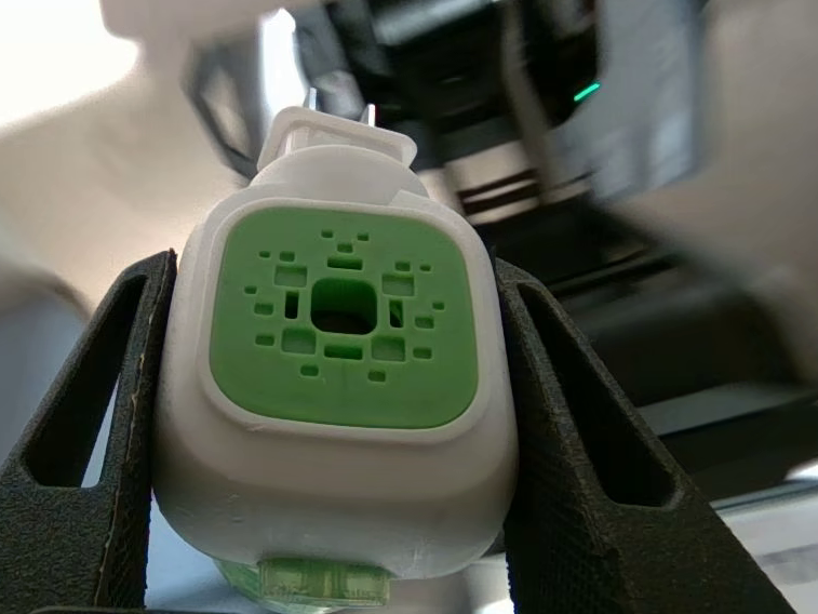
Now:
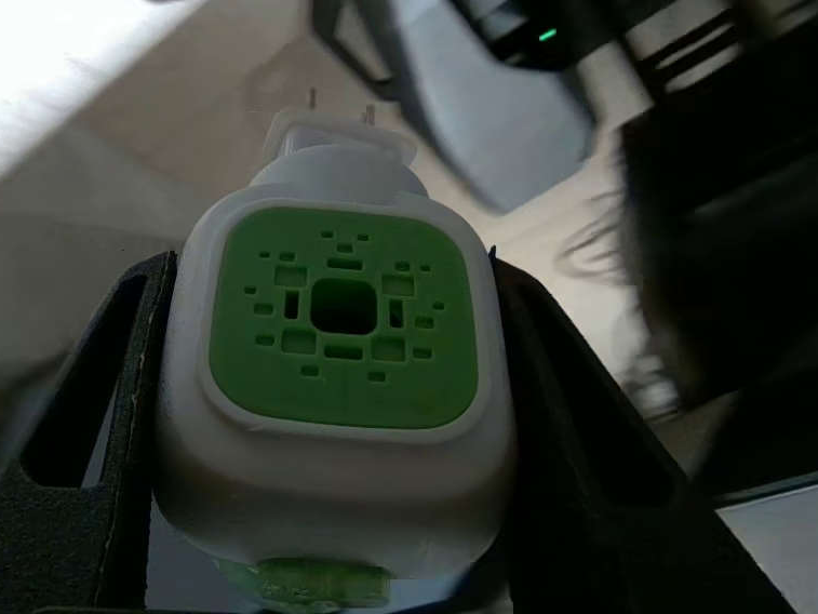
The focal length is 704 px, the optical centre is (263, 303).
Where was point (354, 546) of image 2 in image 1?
on the gripper
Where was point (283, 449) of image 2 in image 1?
moved
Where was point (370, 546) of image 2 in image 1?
on the gripper
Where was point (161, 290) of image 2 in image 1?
on the gripper
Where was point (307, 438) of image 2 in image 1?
moved
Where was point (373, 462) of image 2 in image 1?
moved
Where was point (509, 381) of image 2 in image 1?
on the gripper
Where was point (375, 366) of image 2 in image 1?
on the gripper
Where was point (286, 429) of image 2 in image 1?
moved
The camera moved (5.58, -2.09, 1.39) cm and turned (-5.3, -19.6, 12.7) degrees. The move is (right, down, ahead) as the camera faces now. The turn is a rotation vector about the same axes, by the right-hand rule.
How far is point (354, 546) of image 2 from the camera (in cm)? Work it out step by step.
Match in image 1: it moves with the camera, so can't triangulate
Estimated depth ≈ 9.8 cm
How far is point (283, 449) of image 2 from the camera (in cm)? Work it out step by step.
Match in image 1: it moved, so can't triangulate
Estimated depth ≈ 9.4 cm
